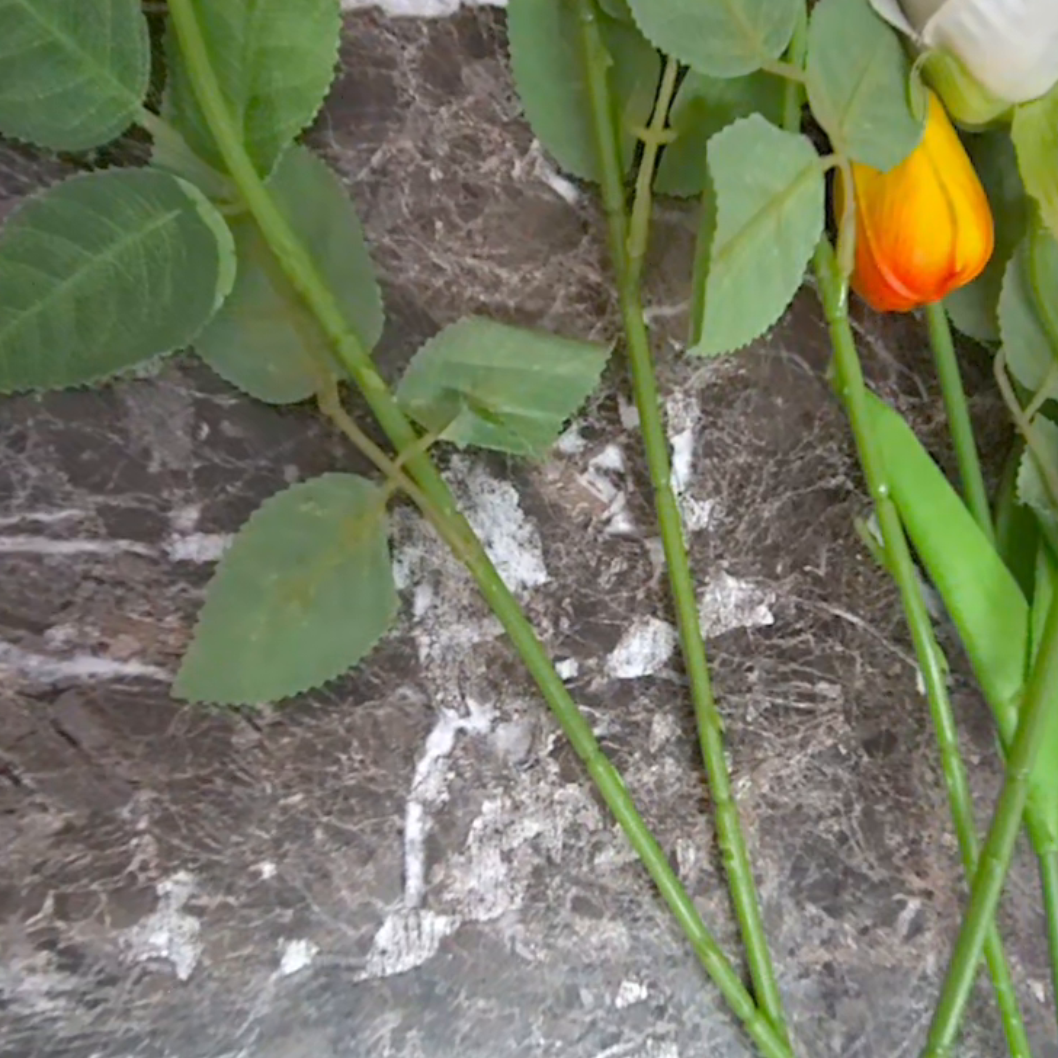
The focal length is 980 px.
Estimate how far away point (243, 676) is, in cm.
19.2
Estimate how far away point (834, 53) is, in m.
0.21
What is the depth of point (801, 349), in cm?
24.2
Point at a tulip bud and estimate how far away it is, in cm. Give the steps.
Position in the image: (919, 208)
Endpoints: (854, 239), (978, 177)
Apparent size = sqrt((978 - 854)^2 + (239 - 177)^2) = 139 px
Actual size: about 3.1 cm
Distance = focal length * actual size / apparent size = 980 * 3.1 / 139 = 21.9 cm
